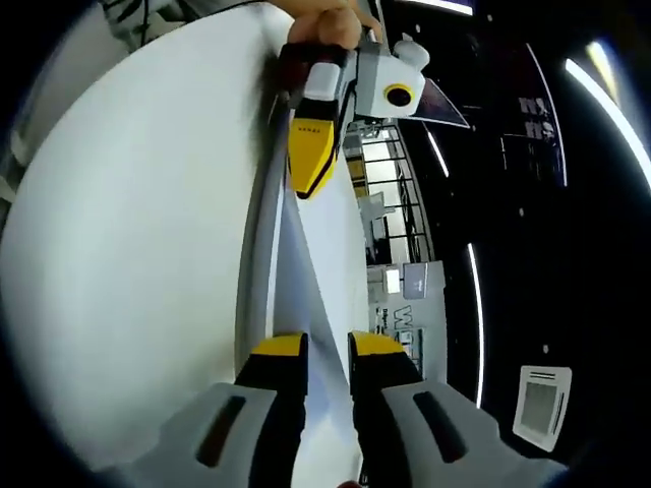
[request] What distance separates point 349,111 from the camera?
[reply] That's 17.6 cm.
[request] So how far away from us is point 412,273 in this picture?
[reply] Its depth is about 296.4 cm.
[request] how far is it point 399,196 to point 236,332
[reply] Looks like 574.4 cm.
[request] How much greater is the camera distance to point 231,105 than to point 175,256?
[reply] 3.7 cm behind.
